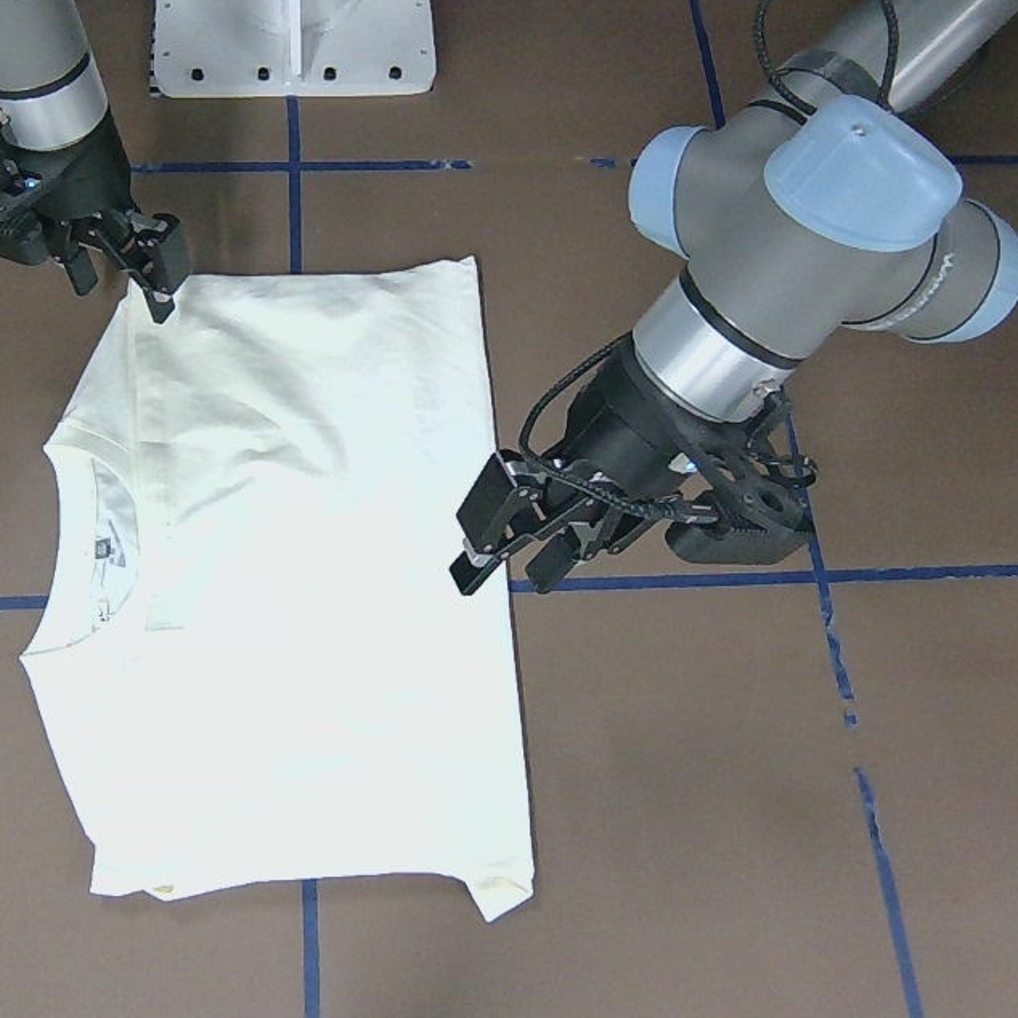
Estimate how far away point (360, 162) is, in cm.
100.7
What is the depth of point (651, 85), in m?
1.063
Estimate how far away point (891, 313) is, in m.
0.539
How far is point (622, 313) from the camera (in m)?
0.954
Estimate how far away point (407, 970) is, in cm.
72.8
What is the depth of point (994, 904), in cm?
76.1
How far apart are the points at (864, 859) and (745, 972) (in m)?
0.117
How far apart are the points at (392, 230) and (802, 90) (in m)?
0.394
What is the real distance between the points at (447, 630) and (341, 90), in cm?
51.5
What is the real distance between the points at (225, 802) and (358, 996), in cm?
15.2
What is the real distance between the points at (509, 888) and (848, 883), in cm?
23.3
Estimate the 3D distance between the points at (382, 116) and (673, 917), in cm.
71.0
